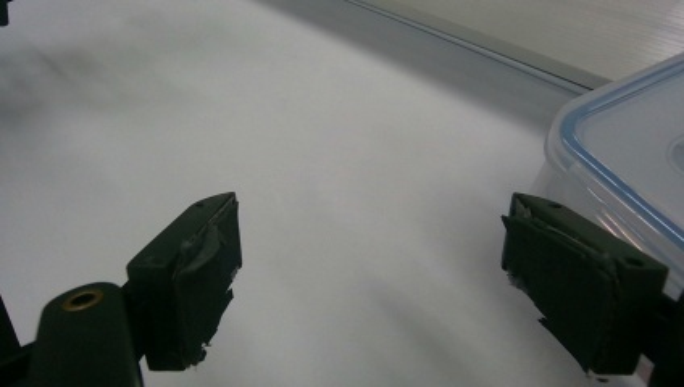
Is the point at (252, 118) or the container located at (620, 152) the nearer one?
the container located at (620, 152)
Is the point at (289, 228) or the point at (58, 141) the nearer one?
the point at (289, 228)
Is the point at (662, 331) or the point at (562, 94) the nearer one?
the point at (662, 331)
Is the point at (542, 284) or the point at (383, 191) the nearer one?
the point at (542, 284)
